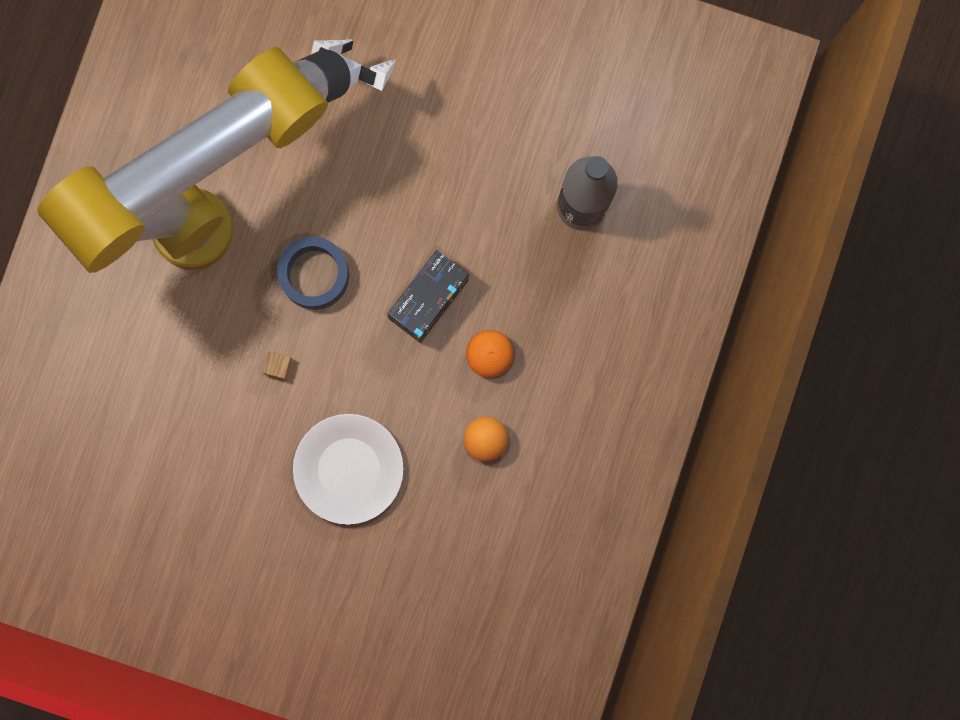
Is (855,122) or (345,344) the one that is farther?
(345,344)

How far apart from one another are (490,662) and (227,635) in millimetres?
393

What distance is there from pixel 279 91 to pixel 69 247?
34.8 centimetres

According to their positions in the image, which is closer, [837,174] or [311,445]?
[837,174]

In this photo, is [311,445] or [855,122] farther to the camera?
[311,445]

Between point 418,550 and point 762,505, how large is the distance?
979mm

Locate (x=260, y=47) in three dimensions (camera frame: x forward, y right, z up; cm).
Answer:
(268.3, -33.6, 47.8)

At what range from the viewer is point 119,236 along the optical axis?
2180 millimetres

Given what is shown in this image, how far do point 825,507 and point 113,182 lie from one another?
5.543 feet

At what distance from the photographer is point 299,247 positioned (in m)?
2.61

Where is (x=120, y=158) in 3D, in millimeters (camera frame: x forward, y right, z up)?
(2666, -547, 307)

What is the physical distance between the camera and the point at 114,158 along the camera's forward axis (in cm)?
266.6

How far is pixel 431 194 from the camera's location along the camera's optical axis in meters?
2.67

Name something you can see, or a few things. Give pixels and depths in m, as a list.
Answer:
- bottle [586,192]: 2.444 m
- ball [485,438]: 2.569 m

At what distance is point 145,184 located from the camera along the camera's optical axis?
2.22 metres

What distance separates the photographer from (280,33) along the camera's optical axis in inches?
105.72

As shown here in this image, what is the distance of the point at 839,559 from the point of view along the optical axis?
132.22 inches

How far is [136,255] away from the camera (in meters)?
2.65
